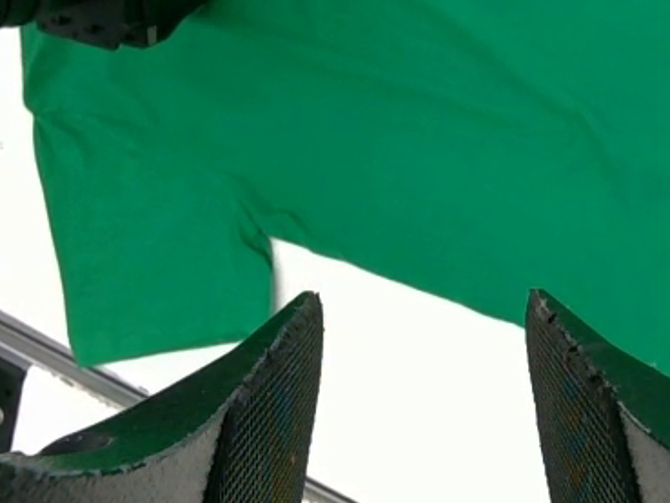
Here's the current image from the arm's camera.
Along the camera's viewing axis, point x=226, y=124 is 464 millimeters out.
From the viewpoint of this photo, point x=403, y=360 is 425 millimeters away.
The camera is separated from point x=49, y=460 by 69 millimeters.
Looking through the camera, point x=95, y=24 is about 372 millimeters away.
Between point x=224, y=420 and point x=331, y=140, the lens is nearest to point x=224, y=420.
The estimated depth of point x=29, y=286 from the camera is 549 millimeters.
Measured in 3D, the distance from point x=29, y=286 to point x=95, y=24 is 245 millimeters.
